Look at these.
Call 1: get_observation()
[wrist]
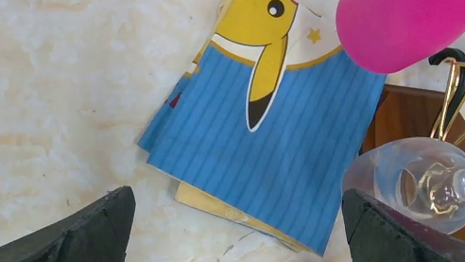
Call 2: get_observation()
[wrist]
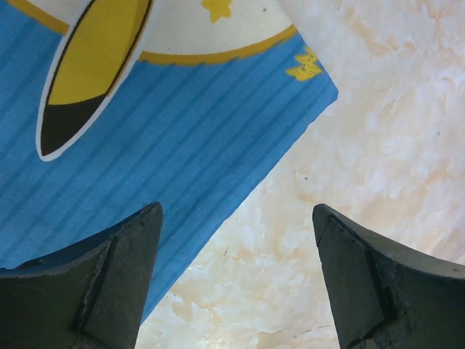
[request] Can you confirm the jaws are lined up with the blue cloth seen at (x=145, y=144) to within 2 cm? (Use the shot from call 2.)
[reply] nope
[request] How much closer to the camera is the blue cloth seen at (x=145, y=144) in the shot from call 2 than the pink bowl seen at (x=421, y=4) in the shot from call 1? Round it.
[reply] 6 cm
